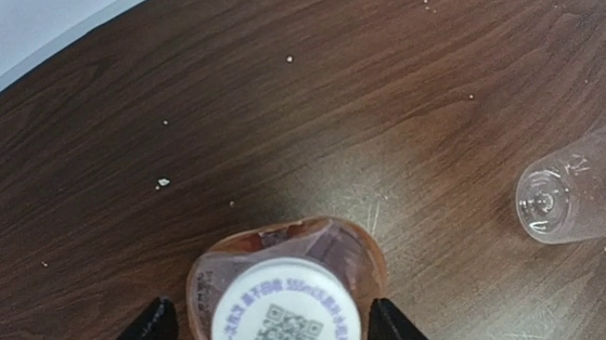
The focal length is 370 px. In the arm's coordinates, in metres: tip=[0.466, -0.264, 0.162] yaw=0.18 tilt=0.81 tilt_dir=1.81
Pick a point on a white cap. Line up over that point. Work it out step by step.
White cap: pixel (286, 321)
Where the gripper would land: (272, 318)
Offset right in the picture ≈ 0.005 m
Offset up in the picture ≈ 0.004 m
Picture right, in the arm's axes = (cos(yaw), sin(yaw)) = (cos(0.18), sin(0.18)) = (0.984, 0.179)
Picture up, in the arm's axes = (-sin(yaw), cos(yaw)) = (-0.179, 0.984)
Move = offset right × picture right + offset up × picture up = 0.005 × (0.984, 0.179) + 0.004 × (-0.179, 0.984) = (0.004, 0.005) m
Goal = tip + move = (0.466, -0.264) + (0.004, 0.005) = (0.470, -0.259) m
Distance to move = √(0.004² + 0.005²) = 0.006 m
Lined up before the move (within 0.02 m)? 0.006 < 0.02, so yes
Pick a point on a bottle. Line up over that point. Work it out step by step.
Bottle: pixel (282, 296)
Where the gripper would land: (272, 318)
Offset right in the picture ≈ 0.005 m
Offset up in the picture ≈ 0.009 m
Picture right, in the arm's axes = (cos(yaw), sin(yaw)) = (cos(0.18), sin(0.18)) = (0.984, 0.179)
Picture up, in the arm's axes = (-sin(yaw), cos(yaw)) = (-0.179, 0.984)
Move = offset right × picture right + offset up × picture up = 0.005 × (0.984, 0.179) + 0.009 × (-0.179, 0.984) = (0.003, 0.010) m
Goal = tip + move = (0.466, -0.264) + (0.003, 0.010) = (0.469, -0.254) m
Distance to move = √(0.003² + 0.010²) = 0.010 m
Lined up before the move (within 0.02 m)? 0.010 < 0.02, so yes
